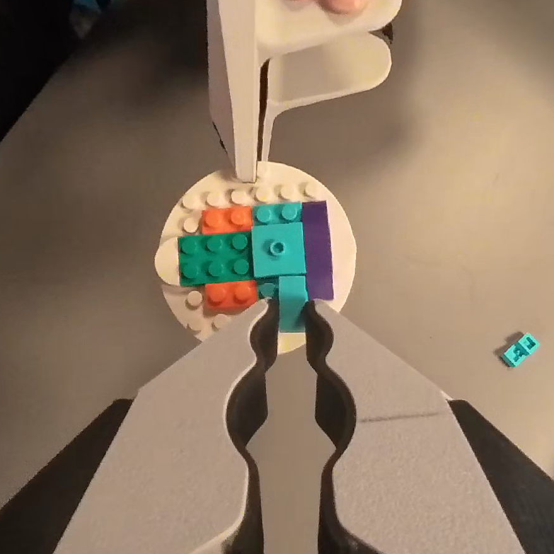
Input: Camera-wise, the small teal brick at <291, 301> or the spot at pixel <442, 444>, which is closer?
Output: That's the spot at pixel <442, 444>.
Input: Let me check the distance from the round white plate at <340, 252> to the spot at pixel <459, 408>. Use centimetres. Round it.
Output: My estimate is 8 centimetres.
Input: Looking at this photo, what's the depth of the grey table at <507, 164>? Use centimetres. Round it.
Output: Estimated at 26 centimetres.
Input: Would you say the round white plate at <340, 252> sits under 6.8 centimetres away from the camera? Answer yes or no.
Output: no
